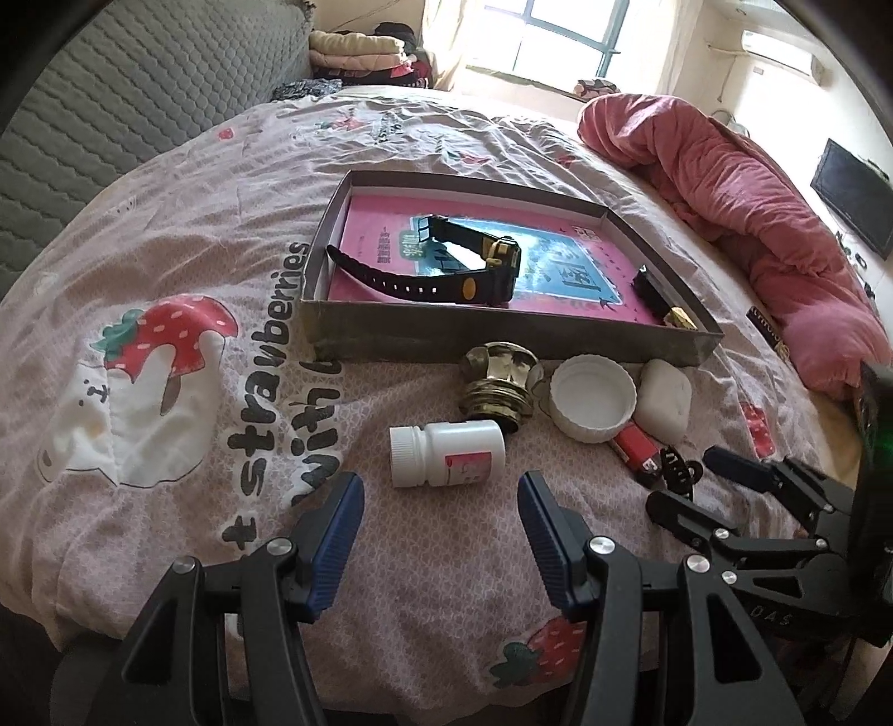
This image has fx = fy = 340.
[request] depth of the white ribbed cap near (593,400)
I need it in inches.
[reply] 6.9
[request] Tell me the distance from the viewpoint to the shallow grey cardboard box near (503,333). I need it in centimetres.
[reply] 17.6
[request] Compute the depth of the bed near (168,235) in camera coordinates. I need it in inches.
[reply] 7.8
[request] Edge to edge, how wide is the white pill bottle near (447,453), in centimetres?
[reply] 2.6
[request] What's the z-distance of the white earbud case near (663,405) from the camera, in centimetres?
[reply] 18.8
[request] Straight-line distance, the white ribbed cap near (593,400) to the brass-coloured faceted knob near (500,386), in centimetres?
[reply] 5.9
